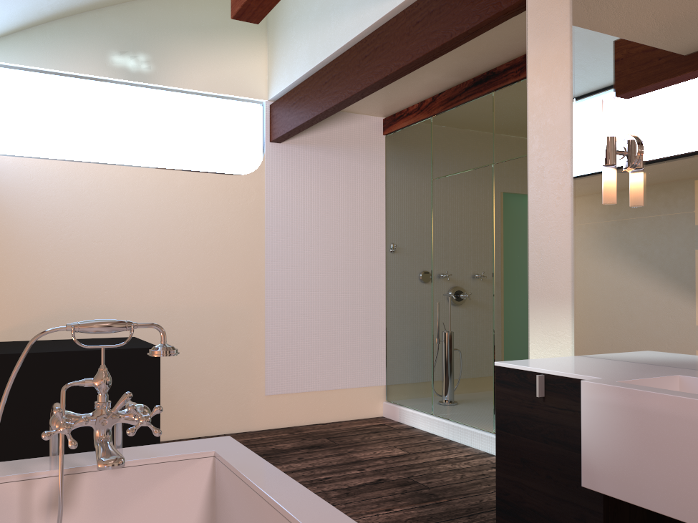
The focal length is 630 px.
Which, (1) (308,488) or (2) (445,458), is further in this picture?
(2) (445,458)

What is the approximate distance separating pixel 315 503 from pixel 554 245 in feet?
4.63

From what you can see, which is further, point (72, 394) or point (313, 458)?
point (313, 458)

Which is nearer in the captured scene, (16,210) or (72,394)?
(72,394)

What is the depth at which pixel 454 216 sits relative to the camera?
4.50 meters

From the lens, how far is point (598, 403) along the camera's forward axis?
154cm

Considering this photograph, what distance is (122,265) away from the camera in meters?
4.34

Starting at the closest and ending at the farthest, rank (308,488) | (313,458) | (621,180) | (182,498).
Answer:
(182,498) < (621,180) < (308,488) < (313,458)

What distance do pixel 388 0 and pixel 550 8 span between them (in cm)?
125

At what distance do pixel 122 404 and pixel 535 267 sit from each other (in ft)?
5.15

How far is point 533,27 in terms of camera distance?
244 centimetres

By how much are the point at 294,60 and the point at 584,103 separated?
8.98 ft

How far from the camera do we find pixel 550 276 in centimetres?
230

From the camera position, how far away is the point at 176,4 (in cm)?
468

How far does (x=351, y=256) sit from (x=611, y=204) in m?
3.27

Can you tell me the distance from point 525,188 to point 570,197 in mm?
1716

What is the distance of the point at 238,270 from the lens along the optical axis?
4.72 meters

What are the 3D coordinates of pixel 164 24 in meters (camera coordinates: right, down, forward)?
(-1.33, -1.70, 4.62)

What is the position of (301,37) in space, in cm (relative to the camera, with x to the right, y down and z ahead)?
(-33, -153, 441)

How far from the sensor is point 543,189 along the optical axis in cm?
235

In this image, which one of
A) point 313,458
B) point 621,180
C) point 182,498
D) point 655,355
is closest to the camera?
point 182,498

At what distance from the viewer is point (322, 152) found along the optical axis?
511 centimetres

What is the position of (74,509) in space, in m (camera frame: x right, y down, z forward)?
(-0.66, 0.59, 1.49)
